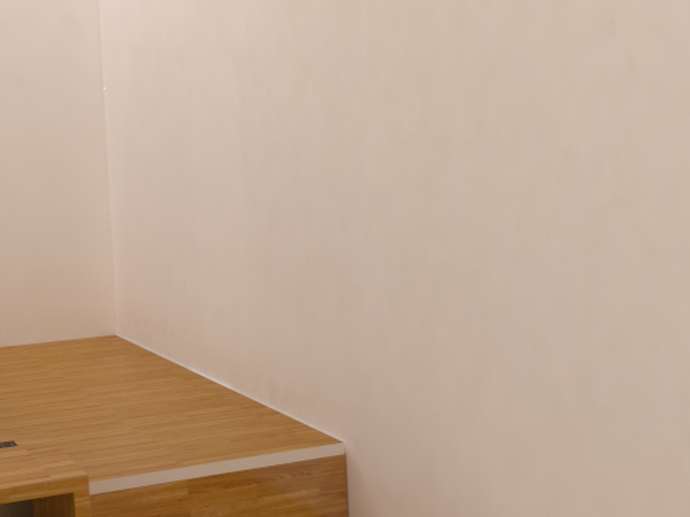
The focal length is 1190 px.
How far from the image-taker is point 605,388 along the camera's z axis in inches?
132

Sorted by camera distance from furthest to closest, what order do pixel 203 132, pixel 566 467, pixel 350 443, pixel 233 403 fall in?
pixel 203 132 → pixel 233 403 → pixel 350 443 → pixel 566 467

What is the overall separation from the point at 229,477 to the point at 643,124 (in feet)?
7.78

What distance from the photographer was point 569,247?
346 centimetres

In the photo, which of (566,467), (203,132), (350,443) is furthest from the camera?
(203,132)

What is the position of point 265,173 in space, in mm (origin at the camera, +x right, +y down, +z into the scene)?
(-370, -398, 5532)

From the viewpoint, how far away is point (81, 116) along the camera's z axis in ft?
26.4

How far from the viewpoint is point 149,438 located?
16.9ft

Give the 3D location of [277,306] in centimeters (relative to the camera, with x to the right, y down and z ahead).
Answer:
(-31, 22, 553)

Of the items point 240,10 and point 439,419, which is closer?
point 439,419

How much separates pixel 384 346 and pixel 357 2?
1.32 m

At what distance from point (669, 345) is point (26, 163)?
5.71 meters

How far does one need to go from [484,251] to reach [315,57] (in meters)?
1.46

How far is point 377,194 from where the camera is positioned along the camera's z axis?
452 centimetres

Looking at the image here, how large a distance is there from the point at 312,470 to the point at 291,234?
1.06m

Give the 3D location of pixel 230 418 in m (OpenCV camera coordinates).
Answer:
(-0.53, 0.73, 5.49)

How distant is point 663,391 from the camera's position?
314cm

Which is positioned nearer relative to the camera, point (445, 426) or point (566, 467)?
point (566, 467)

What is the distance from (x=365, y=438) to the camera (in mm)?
4790

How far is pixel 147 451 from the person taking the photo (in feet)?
16.2

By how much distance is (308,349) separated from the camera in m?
5.24

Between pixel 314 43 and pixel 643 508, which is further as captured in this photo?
pixel 314 43

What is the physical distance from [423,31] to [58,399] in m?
3.03
